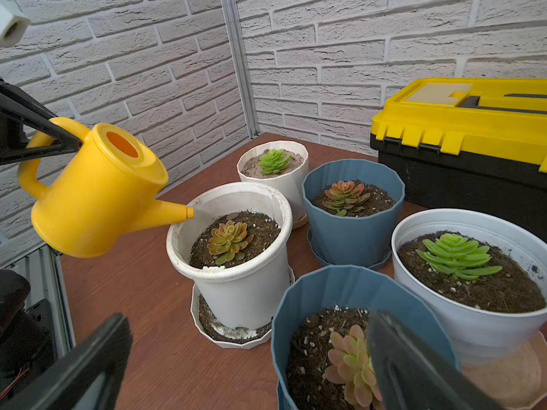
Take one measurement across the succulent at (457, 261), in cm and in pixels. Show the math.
Real size: about 4.1 cm
Opposite edges: (452, 275), (468, 238)
Size in pixels = sqrt((468 - 452)^2 + (275 - 238)^2) = 40 px
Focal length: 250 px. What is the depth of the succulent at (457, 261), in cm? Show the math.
Depth = focal length * real size / size in pixels = 250 * 4.1 / 40 = 25.6 cm
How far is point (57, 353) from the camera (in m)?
0.391
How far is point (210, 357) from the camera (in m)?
0.338
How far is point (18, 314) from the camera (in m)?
0.366
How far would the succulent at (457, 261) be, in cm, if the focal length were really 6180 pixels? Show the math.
Depth = focal length * real size / size in pixels = 6180 * 4.1 / 40 = 633.4 cm
